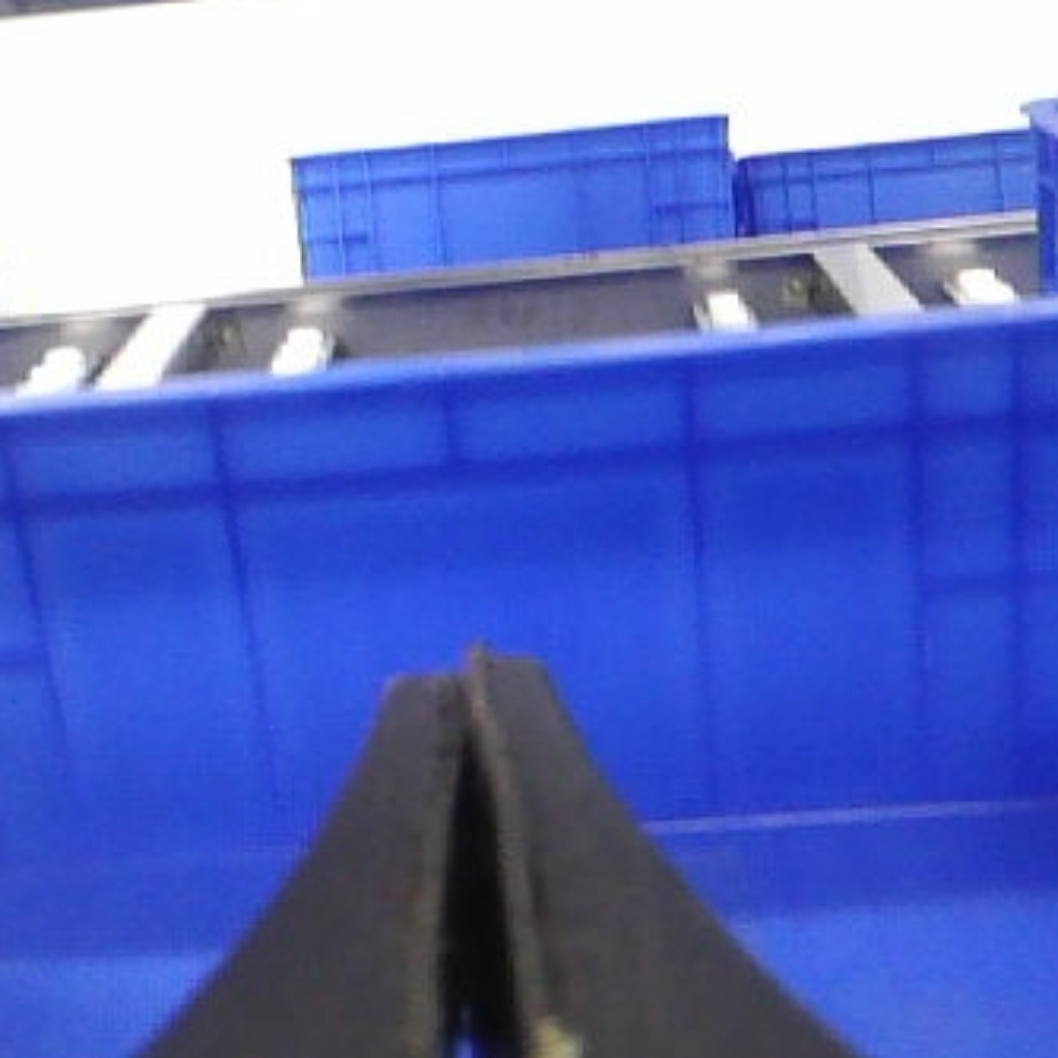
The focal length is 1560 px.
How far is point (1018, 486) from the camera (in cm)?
45.5
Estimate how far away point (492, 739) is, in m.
0.10
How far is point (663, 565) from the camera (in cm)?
46.7
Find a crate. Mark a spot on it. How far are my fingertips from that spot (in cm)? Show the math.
Where the fingertips would meet: pixel (477, 787), depth ≈ 11.7 cm
Crate: pixel (647, 182), depth ≈ 150.6 cm
Forward = object depth - fingertip depth = 150.6 - 11.7 = 138.9 cm
Right of the fingertips ≈ 20.0 cm
Down from the fingertips ≈ -20.4 cm
Distance = sqrt(forward^2 + right^2 + down^2) = sqrt(138.9^2 + 20.0^2 + (-20.4)^2) = 141.8 cm
